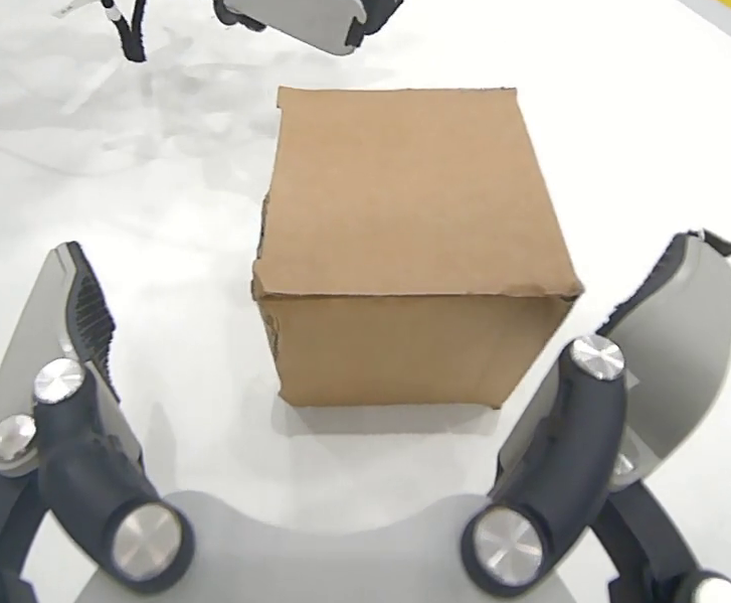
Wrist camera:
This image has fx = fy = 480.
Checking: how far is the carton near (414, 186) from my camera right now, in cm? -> ~13.4 cm.
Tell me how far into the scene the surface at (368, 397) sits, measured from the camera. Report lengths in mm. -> ~178 mm.
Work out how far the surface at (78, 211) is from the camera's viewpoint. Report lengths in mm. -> ~233 mm.
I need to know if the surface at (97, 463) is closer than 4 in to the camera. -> Yes.
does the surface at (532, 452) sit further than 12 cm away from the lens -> No.
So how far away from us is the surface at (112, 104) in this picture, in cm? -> ~27.5 cm.
